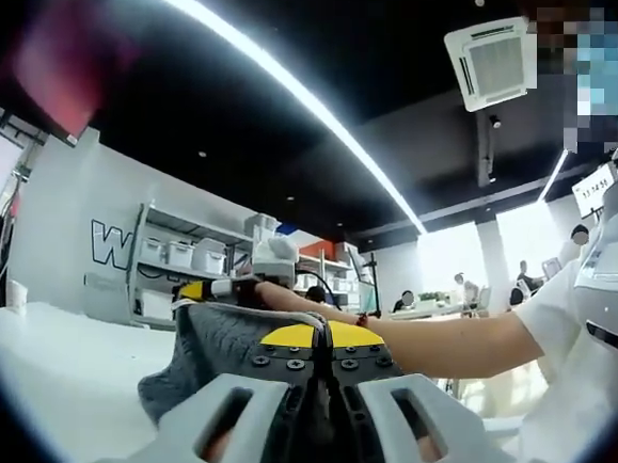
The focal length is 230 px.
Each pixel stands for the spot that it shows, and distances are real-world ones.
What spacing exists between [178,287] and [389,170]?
3.459m

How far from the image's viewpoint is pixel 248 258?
3.382 meters

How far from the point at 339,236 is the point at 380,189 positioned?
6.494ft

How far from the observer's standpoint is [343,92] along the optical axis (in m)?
2.124

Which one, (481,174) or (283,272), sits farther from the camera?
(481,174)

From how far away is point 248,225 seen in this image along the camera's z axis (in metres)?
3.286

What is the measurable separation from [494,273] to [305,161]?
5.329 meters

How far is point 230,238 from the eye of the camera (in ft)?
9.221

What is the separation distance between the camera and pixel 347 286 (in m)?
4.732

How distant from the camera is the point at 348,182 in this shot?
3.558 meters

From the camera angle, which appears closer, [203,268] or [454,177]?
[203,268]

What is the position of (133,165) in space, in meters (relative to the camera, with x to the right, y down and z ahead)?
(-2.331, -0.826, 2.225)

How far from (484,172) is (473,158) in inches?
24.34

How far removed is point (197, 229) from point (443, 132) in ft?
11.471

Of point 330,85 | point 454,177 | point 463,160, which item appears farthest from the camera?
point 454,177

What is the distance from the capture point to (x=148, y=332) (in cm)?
76.1

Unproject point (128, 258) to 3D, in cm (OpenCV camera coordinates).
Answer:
(-215.2, 35.1, 203.9)

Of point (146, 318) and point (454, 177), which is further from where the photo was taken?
point (454, 177)

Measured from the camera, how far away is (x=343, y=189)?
3722 mm

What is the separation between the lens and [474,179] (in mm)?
3490

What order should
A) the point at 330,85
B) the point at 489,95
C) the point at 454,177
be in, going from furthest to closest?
1. the point at 454,177
2. the point at 330,85
3. the point at 489,95

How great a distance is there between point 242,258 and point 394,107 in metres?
2.976

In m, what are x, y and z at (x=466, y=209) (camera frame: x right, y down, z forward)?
(3.844, -0.495, 4.514)
